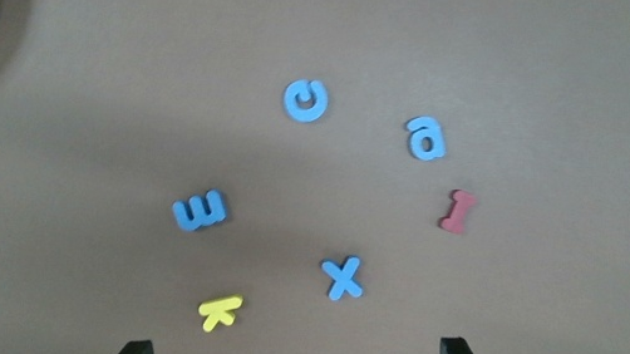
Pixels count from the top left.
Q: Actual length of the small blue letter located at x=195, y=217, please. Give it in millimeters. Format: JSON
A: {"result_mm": 38}
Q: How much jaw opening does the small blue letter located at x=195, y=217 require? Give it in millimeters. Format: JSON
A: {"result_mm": 24}
